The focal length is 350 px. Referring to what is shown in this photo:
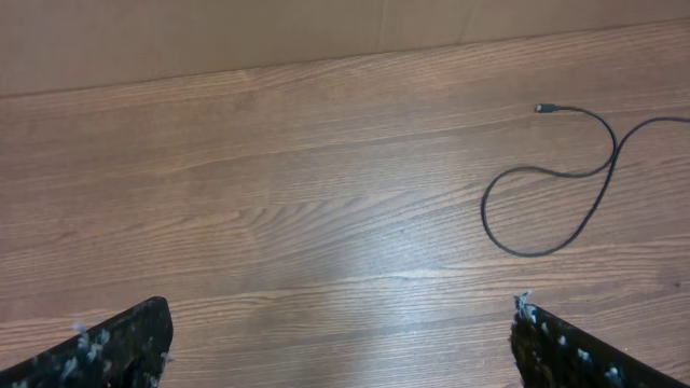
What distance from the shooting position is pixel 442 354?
0.48m

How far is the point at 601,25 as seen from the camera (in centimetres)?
61.7

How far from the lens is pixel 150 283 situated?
50.9cm

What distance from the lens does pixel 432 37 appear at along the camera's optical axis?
0.60 meters

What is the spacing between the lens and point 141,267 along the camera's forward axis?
516mm

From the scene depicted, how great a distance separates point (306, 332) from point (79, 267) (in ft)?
1.16

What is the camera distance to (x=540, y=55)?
24.12 inches

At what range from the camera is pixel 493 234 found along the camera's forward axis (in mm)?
523

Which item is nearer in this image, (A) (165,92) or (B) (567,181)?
(B) (567,181)

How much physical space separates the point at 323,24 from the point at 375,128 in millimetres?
181

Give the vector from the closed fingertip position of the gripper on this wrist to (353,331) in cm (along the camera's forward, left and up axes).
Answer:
(39.2, -1.0, -15.7)

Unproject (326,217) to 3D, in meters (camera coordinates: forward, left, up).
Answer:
(0.535, 0.031, -0.034)

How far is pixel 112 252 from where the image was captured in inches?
20.60

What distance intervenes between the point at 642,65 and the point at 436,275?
524 millimetres

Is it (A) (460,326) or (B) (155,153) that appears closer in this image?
(A) (460,326)

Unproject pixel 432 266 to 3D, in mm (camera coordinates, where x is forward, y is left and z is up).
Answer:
(511, -126, -105)

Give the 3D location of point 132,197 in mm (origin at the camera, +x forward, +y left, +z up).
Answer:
(548, 337, -5)

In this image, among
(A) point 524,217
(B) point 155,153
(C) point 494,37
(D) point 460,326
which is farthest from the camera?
(C) point 494,37

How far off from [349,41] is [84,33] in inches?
15.53

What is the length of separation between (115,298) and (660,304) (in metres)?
0.78

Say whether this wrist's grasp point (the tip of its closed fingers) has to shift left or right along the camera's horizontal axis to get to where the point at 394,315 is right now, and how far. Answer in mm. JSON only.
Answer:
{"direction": "right", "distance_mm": 68}

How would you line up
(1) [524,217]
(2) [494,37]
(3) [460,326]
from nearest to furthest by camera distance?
1. (3) [460,326]
2. (1) [524,217]
3. (2) [494,37]

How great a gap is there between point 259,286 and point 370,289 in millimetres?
160

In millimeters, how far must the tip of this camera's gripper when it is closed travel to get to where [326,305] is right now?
422

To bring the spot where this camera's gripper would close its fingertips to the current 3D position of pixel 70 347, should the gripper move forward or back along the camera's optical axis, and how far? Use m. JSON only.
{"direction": "back", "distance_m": 0.031}

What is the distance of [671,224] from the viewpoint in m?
0.52

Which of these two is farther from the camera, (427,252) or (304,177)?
(304,177)
